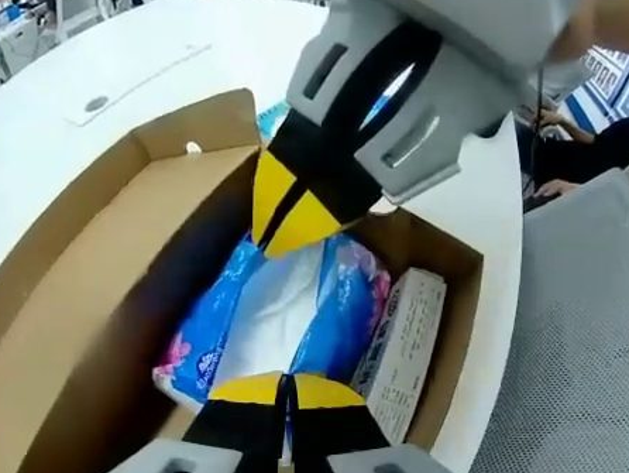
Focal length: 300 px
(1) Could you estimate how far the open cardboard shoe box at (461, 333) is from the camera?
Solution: 137mm
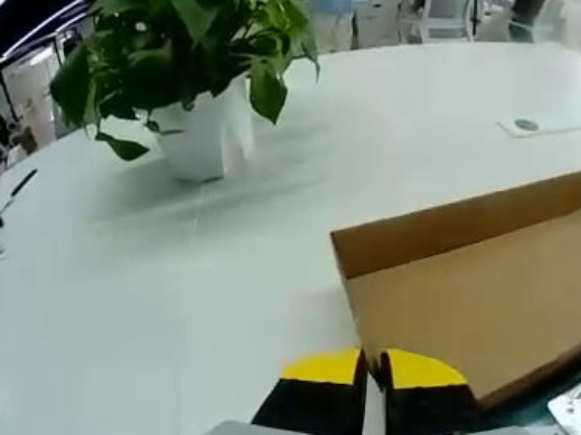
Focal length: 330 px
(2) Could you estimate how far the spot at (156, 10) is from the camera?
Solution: 263mm
